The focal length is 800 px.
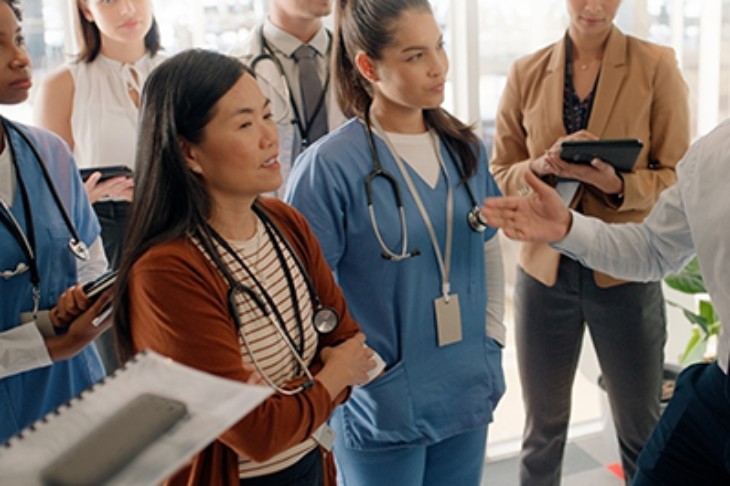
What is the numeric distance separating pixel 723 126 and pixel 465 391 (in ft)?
3.14

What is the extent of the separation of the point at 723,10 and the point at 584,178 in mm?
2114

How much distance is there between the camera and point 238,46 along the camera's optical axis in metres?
2.81

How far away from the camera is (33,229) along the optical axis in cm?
185

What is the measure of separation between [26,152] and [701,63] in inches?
130

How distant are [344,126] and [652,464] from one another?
113 centimetres

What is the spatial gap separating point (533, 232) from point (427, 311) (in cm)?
37

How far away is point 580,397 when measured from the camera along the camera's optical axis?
407 cm

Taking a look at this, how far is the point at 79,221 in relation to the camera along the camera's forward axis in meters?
2.05

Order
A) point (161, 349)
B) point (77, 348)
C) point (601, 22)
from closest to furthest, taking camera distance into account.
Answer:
point (161, 349) → point (77, 348) → point (601, 22)

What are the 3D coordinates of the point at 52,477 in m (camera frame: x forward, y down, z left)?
(0.91, 0.25, 0.34)

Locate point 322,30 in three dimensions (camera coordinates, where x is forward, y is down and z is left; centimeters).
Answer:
(278, -75, 15)

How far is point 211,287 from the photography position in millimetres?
1537

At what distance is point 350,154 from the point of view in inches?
79.0

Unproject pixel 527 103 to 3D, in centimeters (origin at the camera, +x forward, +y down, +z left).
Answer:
(269, -48, -56)

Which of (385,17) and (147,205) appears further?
(385,17)

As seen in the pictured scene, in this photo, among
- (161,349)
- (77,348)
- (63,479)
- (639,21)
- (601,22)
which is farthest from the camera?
(639,21)

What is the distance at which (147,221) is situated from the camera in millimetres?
1604

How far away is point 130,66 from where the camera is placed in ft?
8.94

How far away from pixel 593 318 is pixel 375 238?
94cm

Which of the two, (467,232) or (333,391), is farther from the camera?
(467,232)

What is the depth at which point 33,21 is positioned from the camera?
296cm

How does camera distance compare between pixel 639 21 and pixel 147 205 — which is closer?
pixel 147 205
